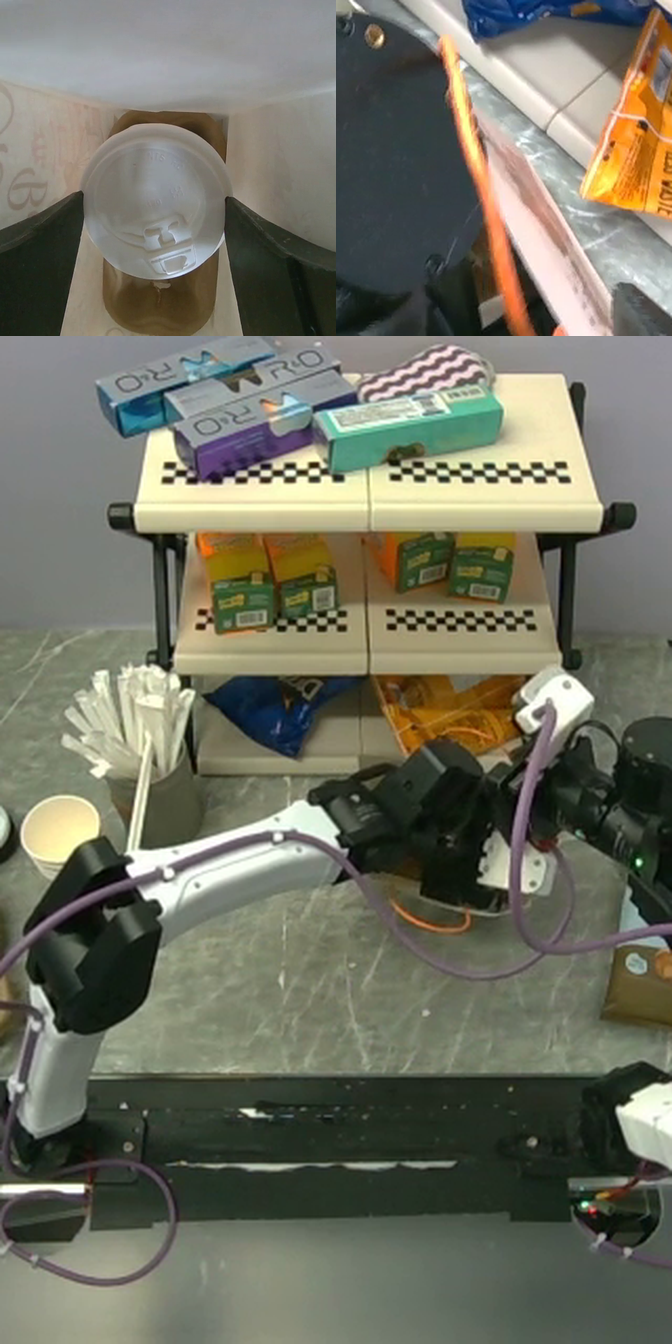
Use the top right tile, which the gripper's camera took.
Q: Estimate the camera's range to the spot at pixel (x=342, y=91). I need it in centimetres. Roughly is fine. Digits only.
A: 11
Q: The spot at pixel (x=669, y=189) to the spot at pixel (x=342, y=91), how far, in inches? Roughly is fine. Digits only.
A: 15
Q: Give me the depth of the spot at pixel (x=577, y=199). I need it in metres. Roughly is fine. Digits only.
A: 0.51
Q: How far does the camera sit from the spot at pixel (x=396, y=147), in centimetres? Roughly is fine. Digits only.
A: 11
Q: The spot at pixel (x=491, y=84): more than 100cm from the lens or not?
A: no
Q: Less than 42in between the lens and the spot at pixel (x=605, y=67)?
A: yes
